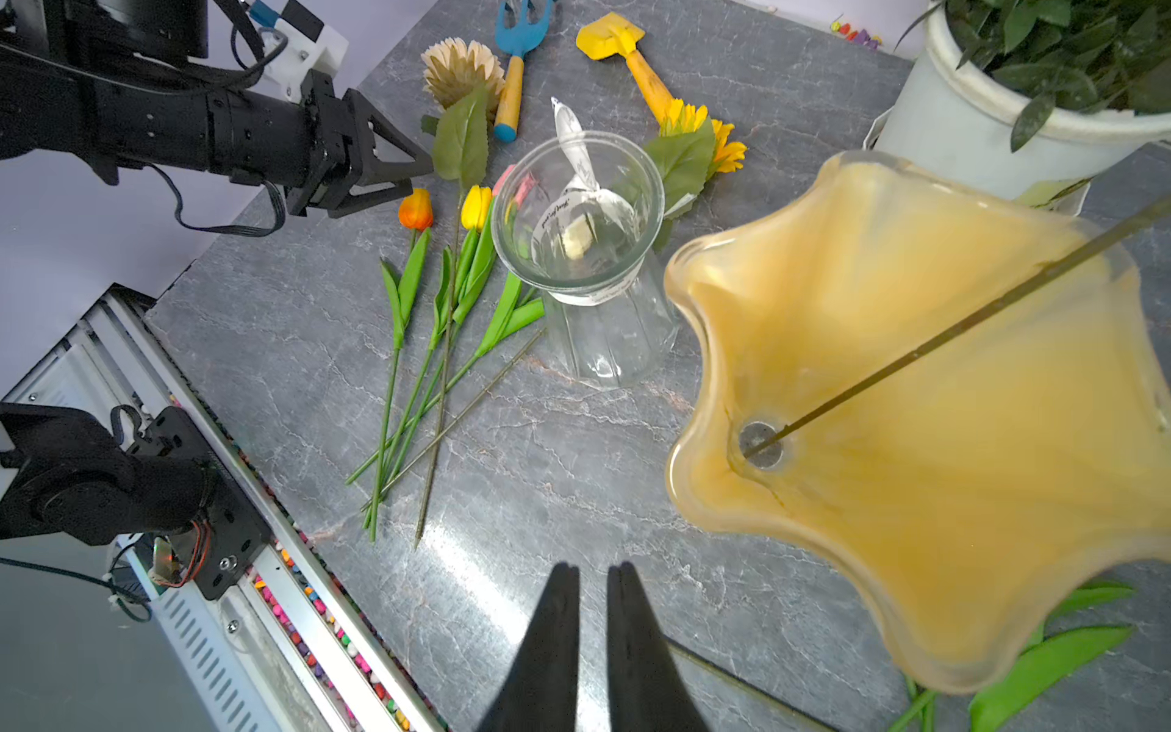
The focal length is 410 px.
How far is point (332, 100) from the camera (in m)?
0.309
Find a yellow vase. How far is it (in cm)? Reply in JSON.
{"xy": [919, 380], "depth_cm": 17.5}
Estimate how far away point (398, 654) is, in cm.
33.6
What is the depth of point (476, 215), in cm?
41.7
